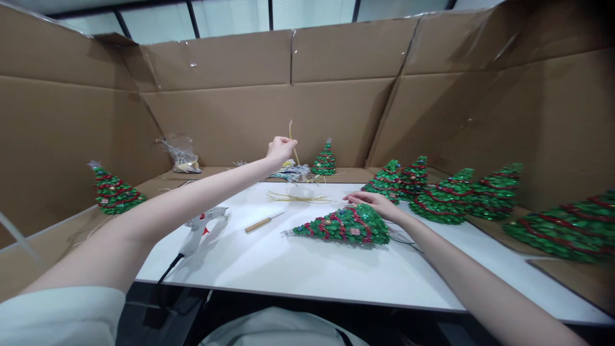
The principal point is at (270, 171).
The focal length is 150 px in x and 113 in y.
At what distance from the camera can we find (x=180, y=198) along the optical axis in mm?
196

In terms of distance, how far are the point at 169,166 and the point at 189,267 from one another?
65.3 centimetres

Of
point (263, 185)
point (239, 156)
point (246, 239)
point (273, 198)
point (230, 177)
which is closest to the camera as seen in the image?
point (230, 177)

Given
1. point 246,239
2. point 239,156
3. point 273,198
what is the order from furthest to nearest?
1. point 239,156
2. point 273,198
3. point 246,239

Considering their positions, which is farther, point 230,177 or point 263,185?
point 263,185

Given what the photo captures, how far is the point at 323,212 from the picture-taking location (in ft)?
1.336

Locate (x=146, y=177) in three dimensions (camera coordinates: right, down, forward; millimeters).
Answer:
(-557, 36, 673)

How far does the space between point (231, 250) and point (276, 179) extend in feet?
1.164

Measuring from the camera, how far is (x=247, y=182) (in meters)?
0.255

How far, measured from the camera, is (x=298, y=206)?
0.439 m

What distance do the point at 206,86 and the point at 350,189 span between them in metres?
0.735

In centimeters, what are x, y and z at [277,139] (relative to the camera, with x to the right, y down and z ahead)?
(1.6, -10.0, 35.2)

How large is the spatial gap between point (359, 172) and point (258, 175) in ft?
1.782

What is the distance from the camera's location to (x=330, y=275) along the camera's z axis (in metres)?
0.255

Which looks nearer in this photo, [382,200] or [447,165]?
[382,200]

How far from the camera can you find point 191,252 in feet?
0.964

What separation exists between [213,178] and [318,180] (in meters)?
0.437

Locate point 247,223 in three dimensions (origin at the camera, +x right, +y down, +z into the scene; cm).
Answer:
(-5.9, 17.1, 37.8)

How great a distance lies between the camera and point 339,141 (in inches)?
25.03

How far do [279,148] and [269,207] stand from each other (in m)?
0.246

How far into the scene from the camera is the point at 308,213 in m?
0.407

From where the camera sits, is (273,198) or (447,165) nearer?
(273,198)

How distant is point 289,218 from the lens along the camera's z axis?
15.30 inches
